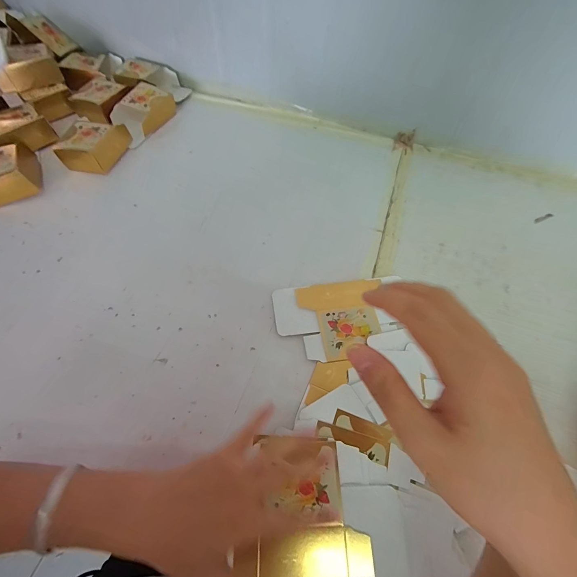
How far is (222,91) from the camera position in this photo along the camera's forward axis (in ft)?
1.986

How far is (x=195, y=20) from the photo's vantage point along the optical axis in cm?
53.2

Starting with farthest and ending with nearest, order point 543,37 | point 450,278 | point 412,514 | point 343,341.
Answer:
point 543,37 → point 450,278 → point 343,341 → point 412,514

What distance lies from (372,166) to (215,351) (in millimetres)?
433

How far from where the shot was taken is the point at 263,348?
1.190ft

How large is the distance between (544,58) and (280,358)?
65.0 cm

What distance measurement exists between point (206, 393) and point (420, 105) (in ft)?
2.091

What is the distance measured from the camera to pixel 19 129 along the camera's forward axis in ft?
1.604

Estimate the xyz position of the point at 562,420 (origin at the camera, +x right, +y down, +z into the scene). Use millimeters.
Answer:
(316, 152, 332)

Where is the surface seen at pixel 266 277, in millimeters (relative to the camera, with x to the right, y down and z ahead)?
(-32, -16, 416)

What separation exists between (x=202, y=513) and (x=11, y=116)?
2.298 feet

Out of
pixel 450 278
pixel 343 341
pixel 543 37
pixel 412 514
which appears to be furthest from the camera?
pixel 543 37

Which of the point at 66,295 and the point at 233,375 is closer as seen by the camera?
the point at 233,375

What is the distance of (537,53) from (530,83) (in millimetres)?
42

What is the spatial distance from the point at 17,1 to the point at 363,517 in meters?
1.114

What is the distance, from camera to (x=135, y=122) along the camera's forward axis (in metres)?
0.531

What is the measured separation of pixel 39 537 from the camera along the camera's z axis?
19.4 cm

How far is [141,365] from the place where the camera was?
1.143ft

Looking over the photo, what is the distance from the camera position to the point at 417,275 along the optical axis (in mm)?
418

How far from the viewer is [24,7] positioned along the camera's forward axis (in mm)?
614

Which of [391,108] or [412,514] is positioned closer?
[412,514]

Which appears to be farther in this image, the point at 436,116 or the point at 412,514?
the point at 436,116

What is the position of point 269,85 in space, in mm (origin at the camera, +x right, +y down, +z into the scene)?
(-38, -404, 571)
